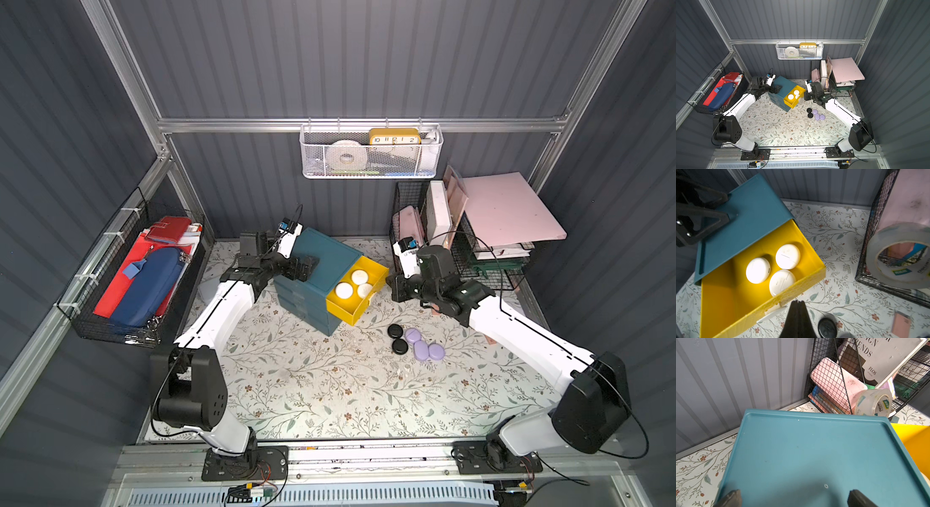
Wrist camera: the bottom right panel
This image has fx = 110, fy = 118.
Q1. The white book seen at (x=886, y=352): how far in front of the fingers, along the direction the hand points? Use a full sentence.
A1. Only counting the approach direction, the white book seen at (x=886, y=352) is forward of the fingertip plane by 28.2 centimeters.

Q2. What move in the plane at right angles to the fingers makes the tool tip face the white book seen at (x=886, y=352) head-on? Use a full sentence.
A2. The lateral and vertical move bringing the gripper in line with the white book seen at (x=886, y=352) is 23.9 centimeters to the right and 12.5 centimeters up.

